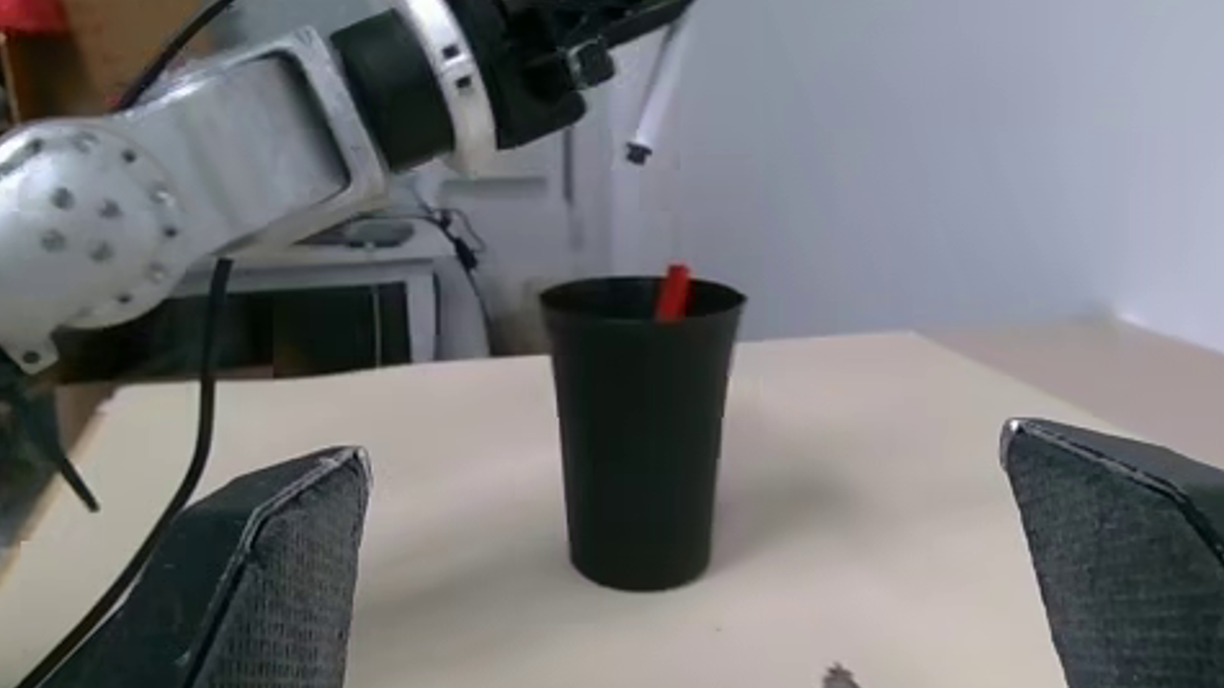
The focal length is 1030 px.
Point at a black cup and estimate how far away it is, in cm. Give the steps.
Location: (617, 431)
Edges: (560, 435), (720, 435)
Span in the image = 720 - 560 = 160 px
Real span ~ 6.2 cm
Depth = focal length * real span / span in the image = 1030 * 6.2 / 160 = 39.9 cm
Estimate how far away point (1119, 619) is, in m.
0.081
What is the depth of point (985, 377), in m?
0.676
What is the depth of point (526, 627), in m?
0.381
